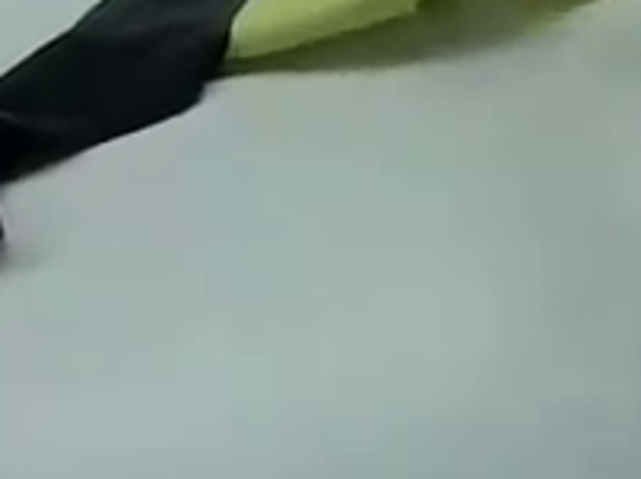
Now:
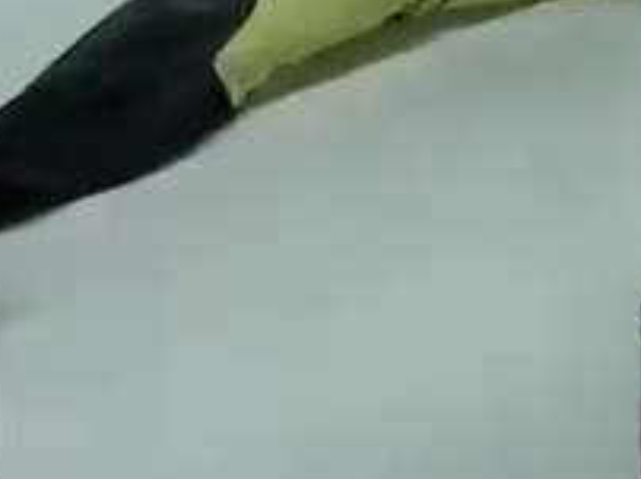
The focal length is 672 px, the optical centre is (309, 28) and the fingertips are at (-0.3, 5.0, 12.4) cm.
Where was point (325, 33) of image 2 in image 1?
out of view
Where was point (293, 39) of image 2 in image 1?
[307, 5]
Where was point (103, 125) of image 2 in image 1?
[124, 79]
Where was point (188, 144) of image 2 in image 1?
[206, 98]
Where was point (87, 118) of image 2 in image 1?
[108, 69]
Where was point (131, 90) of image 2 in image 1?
[151, 47]
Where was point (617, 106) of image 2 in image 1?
[619, 78]
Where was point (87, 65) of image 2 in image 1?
[110, 22]
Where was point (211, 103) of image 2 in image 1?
[227, 61]
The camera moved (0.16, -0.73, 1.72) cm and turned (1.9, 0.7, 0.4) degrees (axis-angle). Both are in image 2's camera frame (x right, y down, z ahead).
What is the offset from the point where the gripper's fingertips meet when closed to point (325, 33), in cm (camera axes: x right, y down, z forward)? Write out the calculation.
In image 1: out of view, so can't triangulate
Depth ≈ 35.0 cm
Right of the camera = (x - centre x) * depth / focal length = (325 - 309) * 35.0 / 672 = 0.8 cm
Down from the camera = (y - centre y) * depth / focal length = (33 - 28) * 35.0 / 672 = 0.3 cm
From the fingertips = (right, down, depth) - fingertips = (0.8, 0.3, 35.0) - (-0.3, 5.0, 12.4) = (1.1, -4.7, 22.6) cm
Between the fingers? no
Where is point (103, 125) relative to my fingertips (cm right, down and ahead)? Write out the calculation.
In image 1: (124, 79)
Lens distortion: too large to triangulate
Depth ≈ 30.0 cm
Right of the camera ≈ -9.6 cm
Down from the camera ≈ 4.5 cm
From the fingertips = (right, down, depth) - fingertips = (-9.6, 4.5, 30.0) - (-0.3, 5.0, 12.4) = (-9.3, -0.5, 17.6) cm
Between the fingers? no
